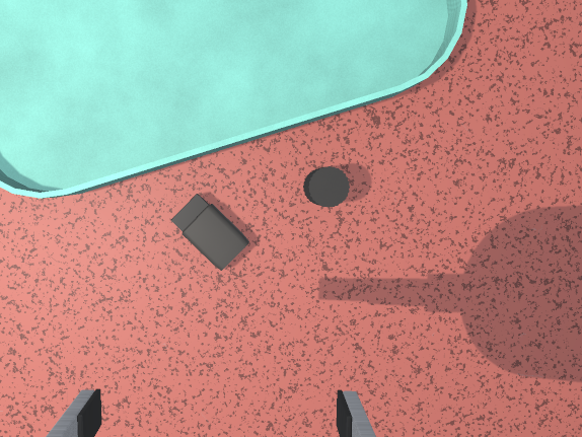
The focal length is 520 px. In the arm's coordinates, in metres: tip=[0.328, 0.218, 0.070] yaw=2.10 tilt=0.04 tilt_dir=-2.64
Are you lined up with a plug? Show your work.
Plug: pixel (210, 231)
Where the gripper would land: (237, 294)
Offset right in the picture ≈ -0.014 m
Offset up in the picture ≈ 0.039 m
Picture right, in the arm's axes = (cos(yaw), sin(yaw)) = (cos(2.10), sin(2.10)) = (-0.505, 0.863)
Picture up, in the arm's axes = (-sin(yaw), cos(yaw)) = (-0.863, -0.505)
Move = offset right * picture right + offset up * picture up = -0.014 * (-0.505, 0.863) + 0.039 * (-0.863, -0.505) = (-0.027, -0.032) m
Target = tip + move = (0.328, 0.218) + (-0.027, -0.032) = (0.301, 0.186) m
Distance to move = sqrt((-0.027)^2 + (-0.032)^2) = 0.042 m
Lined up (within 0.02 m)? 0.042 >= 0.02, so no
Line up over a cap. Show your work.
Cap: pixel (326, 187)
Where the gripper would land: (237, 294)
Offset right in the picture ≈ 0.048 m
Offset up in the picture ≈ 0.064 m
Picture right, in the arm's axes = (cos(yaw), sin(yaw)) = (cos(2.10), sin(2.10)) = (-0.505, 0.863)
Picture up, in the arm's axes = (-sin(yaw), cos(yaw)) = (-0.863, -0.505)
Move = offset right * picture right + offset up * picture up = 0.048 * (-0.505, 0.863) + 0.064 * (-0.863, -0.505) = (-0.079, 0.009) m
Target = tip + move = (0.328, 0.218) + (-0.079, 0.009) = (0.249, 0.227) m
Distance to move = sqrt((-0.079)^2 + 0.009^2) = 0.080 m
Lined up to begin with (within 0.02 m)? 0.080 >= 0.02, so no
